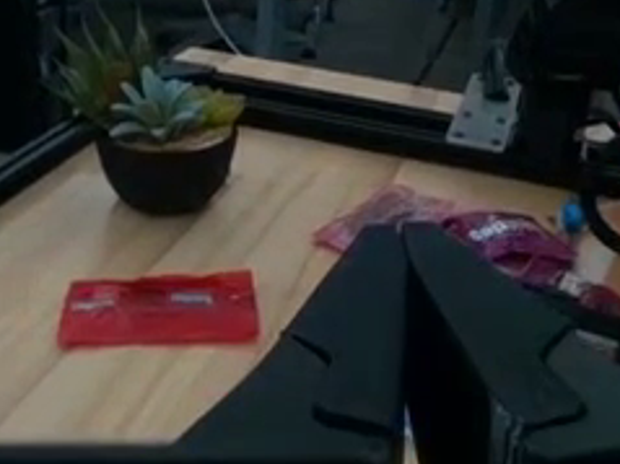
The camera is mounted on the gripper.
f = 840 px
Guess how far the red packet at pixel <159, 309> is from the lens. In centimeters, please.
~48.7 centimeters
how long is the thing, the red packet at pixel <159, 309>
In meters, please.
~0.110 meters
